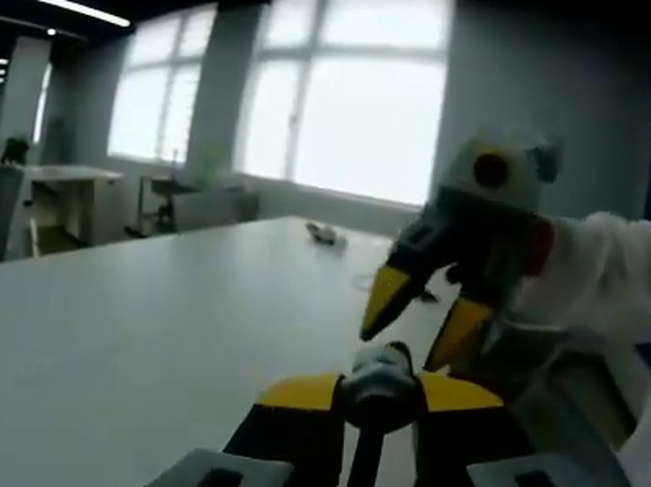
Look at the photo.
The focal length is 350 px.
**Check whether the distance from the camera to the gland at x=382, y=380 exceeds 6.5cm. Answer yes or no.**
yes

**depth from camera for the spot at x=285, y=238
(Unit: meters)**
It's 1.646m away.

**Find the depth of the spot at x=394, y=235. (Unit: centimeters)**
The spot at x=394, y=235 sits about 250.2cm away.

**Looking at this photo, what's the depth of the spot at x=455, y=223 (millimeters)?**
Roughly 234mm from the viewpoint.

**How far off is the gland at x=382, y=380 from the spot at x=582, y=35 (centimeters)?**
Straight line: 277.9cm.

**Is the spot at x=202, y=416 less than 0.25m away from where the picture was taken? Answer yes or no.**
no

